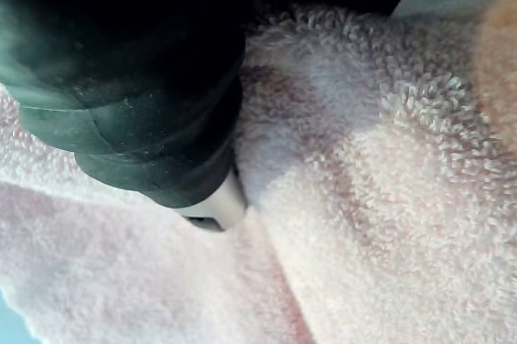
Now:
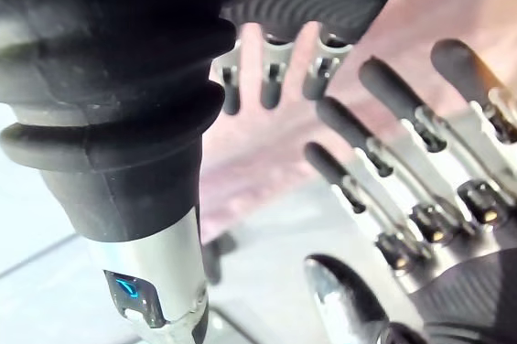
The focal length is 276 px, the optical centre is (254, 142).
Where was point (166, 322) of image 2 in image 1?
moved
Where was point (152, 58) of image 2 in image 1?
on the gripper
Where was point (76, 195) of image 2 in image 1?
on the gripper
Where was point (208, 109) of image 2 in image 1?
on the gripper
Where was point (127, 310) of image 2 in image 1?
on the gripper
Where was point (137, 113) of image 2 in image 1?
on the gripper
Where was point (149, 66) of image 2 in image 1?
on the gripper
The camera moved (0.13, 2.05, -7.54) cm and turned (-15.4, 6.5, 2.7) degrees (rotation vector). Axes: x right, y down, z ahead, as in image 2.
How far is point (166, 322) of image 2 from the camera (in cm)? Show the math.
Match in image 1: it moved, so can't triangulate
Depth by eye ≈ 8.5 cm
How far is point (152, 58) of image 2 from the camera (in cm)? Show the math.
Match in image 1: it moves with the camera, so can't triangulate
Depth by eye ≈ 4.7 cm
